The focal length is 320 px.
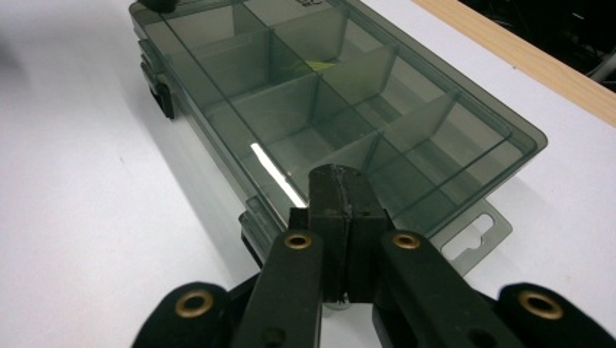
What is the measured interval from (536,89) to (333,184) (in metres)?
0.249

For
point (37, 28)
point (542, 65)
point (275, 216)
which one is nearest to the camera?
point (275, 216)

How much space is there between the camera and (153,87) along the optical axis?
17.6cm

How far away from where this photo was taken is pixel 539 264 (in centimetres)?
16.3

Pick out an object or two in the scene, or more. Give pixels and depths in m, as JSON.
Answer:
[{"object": "box", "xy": [327, 93], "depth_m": 0.167}]

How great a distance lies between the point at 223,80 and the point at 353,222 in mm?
152

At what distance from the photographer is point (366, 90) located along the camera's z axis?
21.1cm

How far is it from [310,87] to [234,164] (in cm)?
6.8

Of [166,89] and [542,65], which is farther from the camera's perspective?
[542,65]

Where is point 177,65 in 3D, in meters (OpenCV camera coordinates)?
(-0.064, -0.053, 0.156)

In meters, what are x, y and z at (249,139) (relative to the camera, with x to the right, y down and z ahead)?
(-0.024, -0.014, 0.133)

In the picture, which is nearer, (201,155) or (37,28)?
(201,155)

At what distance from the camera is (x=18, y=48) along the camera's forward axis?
0.216 m

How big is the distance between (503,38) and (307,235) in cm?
37.4

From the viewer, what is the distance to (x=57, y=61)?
21.3cm

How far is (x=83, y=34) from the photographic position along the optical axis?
0.764 feet

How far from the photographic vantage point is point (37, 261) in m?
0.138

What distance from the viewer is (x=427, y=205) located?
4.93 inches
